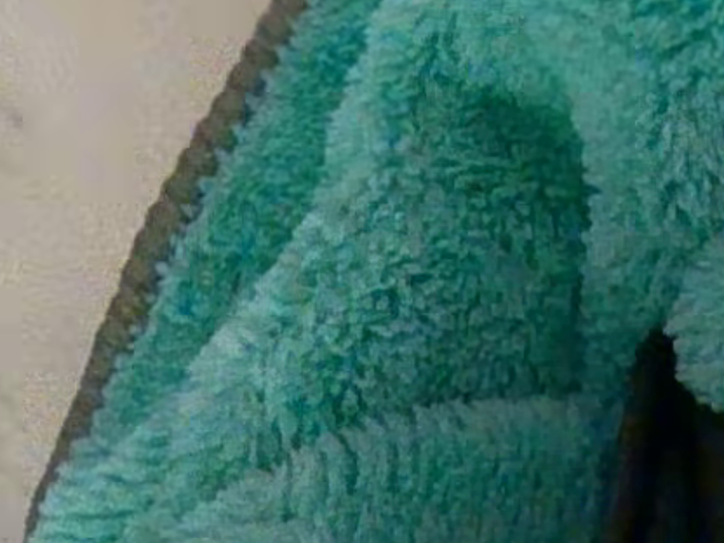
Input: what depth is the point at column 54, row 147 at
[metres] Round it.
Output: 0.19 m, roughly.
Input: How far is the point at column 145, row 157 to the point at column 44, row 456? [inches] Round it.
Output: It comes to 2 in.
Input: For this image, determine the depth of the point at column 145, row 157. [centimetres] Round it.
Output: Looks like 18 cm.
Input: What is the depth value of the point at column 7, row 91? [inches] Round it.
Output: The camera is 7 in from the point at column 7, row 91.
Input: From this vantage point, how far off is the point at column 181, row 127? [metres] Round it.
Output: It's roughly 0.18 m from the lens.
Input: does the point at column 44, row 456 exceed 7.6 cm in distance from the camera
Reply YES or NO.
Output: YES
